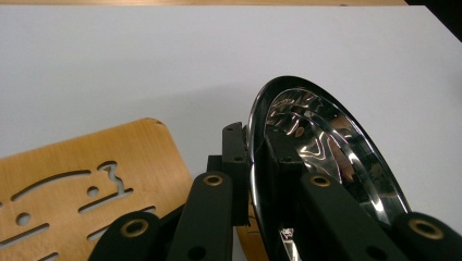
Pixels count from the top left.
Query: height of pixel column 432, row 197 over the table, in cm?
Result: Its height is 0.0cm.
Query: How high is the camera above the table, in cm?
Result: The camera is at 15.7cm.
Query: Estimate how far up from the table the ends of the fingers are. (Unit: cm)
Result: I'd estimate 6.3cm.
